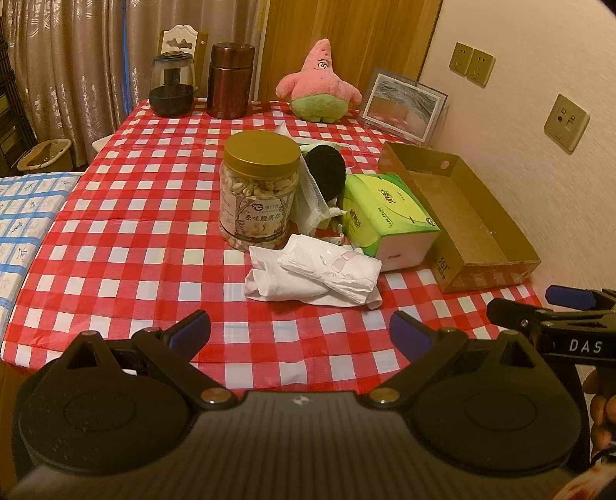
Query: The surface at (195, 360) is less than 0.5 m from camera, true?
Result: Yes
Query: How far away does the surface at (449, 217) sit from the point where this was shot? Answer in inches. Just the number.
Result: 20.0
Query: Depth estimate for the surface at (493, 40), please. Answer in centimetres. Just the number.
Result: 43.1
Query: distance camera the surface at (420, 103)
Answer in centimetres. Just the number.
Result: 66.0
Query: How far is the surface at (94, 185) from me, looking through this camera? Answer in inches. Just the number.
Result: 16.3
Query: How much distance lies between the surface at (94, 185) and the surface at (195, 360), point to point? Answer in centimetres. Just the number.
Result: 37.9
